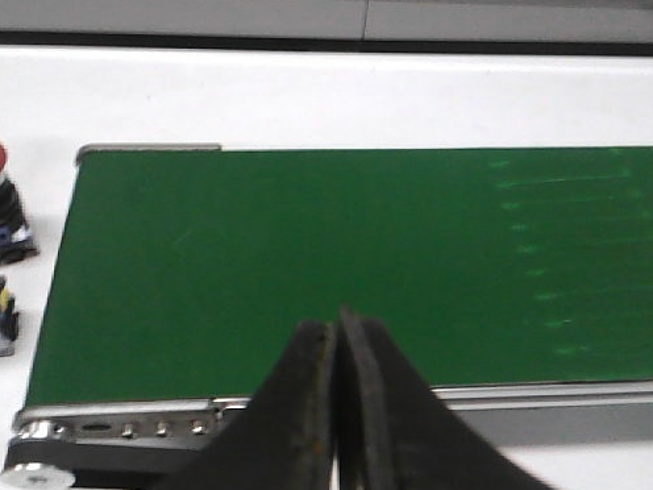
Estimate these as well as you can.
distance from the point at (533, 75) to the point at (102, 464) (millimeters)?
Answer:
around 440 mm
is the point at (200, 403) nearer to camera compared to the point at (470, 225)
Yes or no?
Answer:
yes
Does the point at (202, 351) appear closer to the camera than the point at (493, 17) in this picture? Yes or no?
Answer:
yes
Does the point at (102, 464) lie beyond 600 mm of the camera? Yes or no?
Answer:
no
The point at (235, 327) or the point at (533, 75): which one is farther away from the camera?
Answer:
the point at (533, 75)
how far the point at (200, 403) from the point at (202, 351)
Measure in millimeters.
Answer:
around 25 mm
